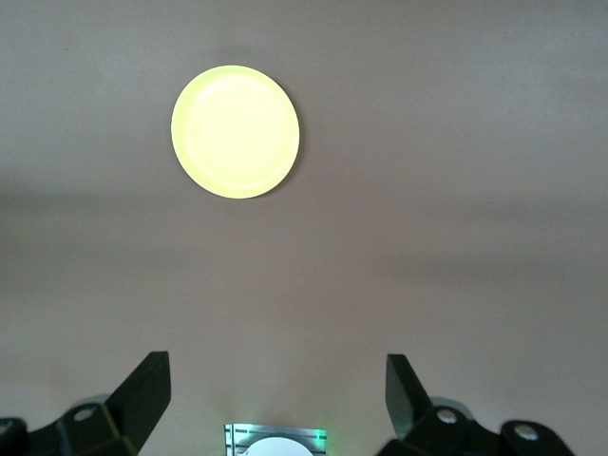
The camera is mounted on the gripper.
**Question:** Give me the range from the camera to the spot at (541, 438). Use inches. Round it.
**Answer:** Depth: 4 in.

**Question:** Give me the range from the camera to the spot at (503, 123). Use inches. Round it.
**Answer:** The spot at (503, 123) sits about 20 in away.

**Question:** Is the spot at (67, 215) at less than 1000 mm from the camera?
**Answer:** Yes

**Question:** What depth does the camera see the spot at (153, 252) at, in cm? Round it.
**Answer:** It's roughly 61 cm from the lens.

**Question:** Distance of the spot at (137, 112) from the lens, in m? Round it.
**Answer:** 0.54 m.

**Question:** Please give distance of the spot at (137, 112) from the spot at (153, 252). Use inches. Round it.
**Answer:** About 9 in apart.

